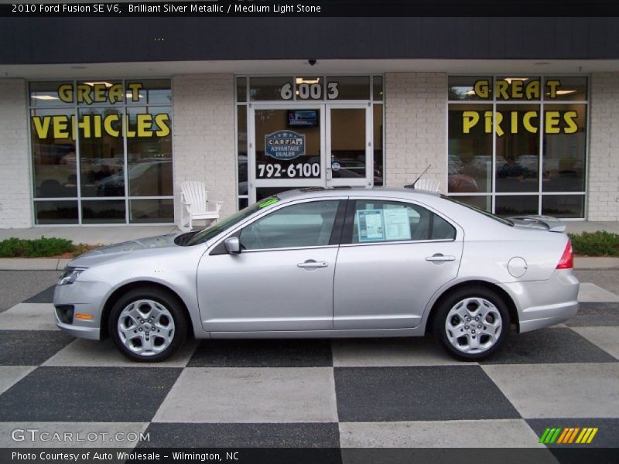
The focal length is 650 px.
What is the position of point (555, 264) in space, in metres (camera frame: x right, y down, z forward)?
(2.22, 0.29, 5.86)

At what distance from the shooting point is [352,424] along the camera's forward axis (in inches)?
182

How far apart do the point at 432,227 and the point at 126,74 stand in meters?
9.77

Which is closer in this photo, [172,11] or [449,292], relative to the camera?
[449,292]

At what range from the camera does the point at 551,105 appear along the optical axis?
46.7ft

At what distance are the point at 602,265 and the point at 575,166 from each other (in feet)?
15.9

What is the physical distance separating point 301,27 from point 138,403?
8516 mm

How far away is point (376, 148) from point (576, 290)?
8.43 meters

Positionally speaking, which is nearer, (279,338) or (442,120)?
(279,338)

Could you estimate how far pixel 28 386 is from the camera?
5375 mm

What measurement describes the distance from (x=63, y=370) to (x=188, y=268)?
144cm

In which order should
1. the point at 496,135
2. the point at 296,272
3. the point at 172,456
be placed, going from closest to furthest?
the point at 172,456, the point at 296,272, the point at 496,135

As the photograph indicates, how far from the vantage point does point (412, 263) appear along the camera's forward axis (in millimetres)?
5773

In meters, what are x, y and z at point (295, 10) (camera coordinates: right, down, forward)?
(-0.25, -4.08, 11.98)

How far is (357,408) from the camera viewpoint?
193 inches

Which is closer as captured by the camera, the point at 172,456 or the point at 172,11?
the point at 172,456

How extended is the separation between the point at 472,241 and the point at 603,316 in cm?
268

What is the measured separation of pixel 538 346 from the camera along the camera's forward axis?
643cm

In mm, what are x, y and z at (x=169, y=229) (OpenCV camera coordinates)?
(-2917, -57, 13594)

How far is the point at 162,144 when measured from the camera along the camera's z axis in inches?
557

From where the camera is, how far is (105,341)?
6.63m

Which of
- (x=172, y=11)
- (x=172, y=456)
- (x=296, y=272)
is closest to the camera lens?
(x=172, y=456)

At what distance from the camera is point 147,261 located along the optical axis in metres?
5.82
